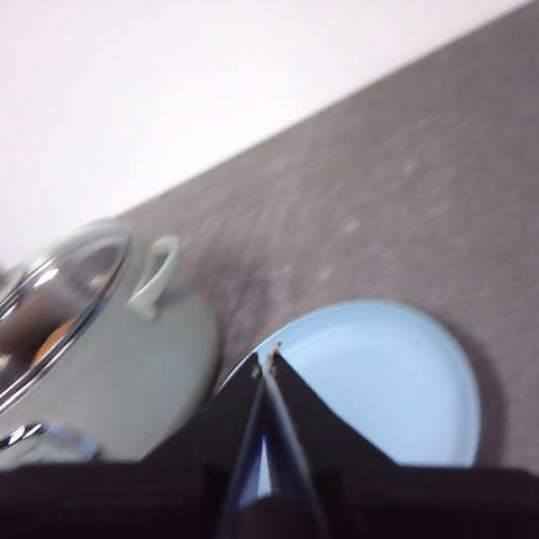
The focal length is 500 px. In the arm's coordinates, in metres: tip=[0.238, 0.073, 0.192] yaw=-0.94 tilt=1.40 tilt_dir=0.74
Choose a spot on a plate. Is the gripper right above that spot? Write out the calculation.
Plate: pixel (389, 370)
Going straight down, the gripper lands: below the image
Error right in the image: about -0.004 m
Error up in the image: about 0.149 m
Image right, in the arm's axes = (cos(yaw), sin(yaw)) = (cos(-0.94), sin(-0.94)) = (0.590, -0.808)
Image up, in the arm's axes = (-sin(yaw), cos(yaw)) = (0.808, 0.590)
Move = error right * image right + error up * image up = -0.004 * (0.590, -0.808) + 0.149 * (0.808, 0.590) = (0.118, 0.091) m
Target = tip + move = (0.238, 0.073) + (0.118, 0.091) = (0.356, 0.164) m
Length of the move = sqrt(0.118^2 + 0.091^2) = 0.149 m
Lined up (within 0.02 m)? 0.149 >= 0.02, so no
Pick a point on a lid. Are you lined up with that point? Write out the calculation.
Lid: pixel (27, 313)
Going straight down, the gripper lands: below the image
Error right in the image: about -0.309 m
Error up in the image: about 0.294 m
Image right, in the arm's axes = (cos(yaw), sin(yaw)) = (cos(-0.94), sin(-0.94)) = (0.590, -0.808)
Image up, in the arm's axes = (-sin(yaw), cos(yaw)) = (0.808, 0.590)
Move = error right * image right + error up * image up = -0.309 * (0.590, -0.808) + 0.294 * (0.808, 0.590) = (0.055, 0.423) m
Target = tip + move = (0.238, 0.073) + (0.055, 0.423) = (0.293, 0.496) m
Length of the move = sqrt(0.055^2 + 0.423^2) = 0.427 m
Lined up (within 0.02 m)? 0.427 >= 0.02, so no
